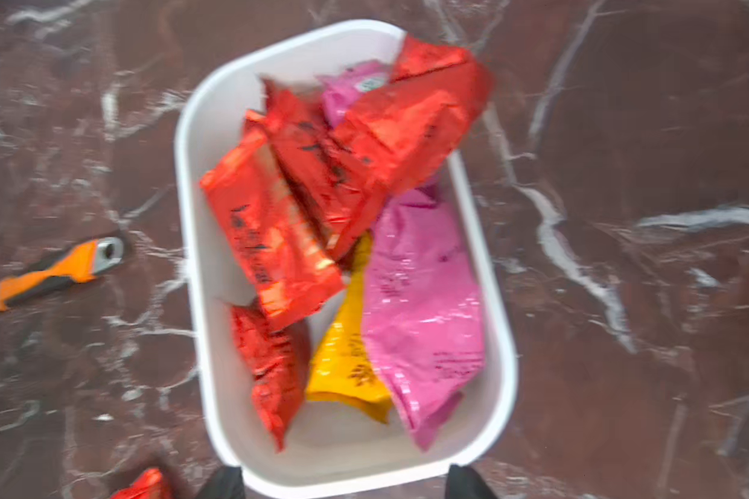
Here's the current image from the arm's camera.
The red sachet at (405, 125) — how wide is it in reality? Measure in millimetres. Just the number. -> 47
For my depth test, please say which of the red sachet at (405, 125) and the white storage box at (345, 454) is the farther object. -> white storage box
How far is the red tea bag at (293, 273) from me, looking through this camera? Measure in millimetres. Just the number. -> 236
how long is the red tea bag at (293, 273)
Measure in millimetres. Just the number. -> 107
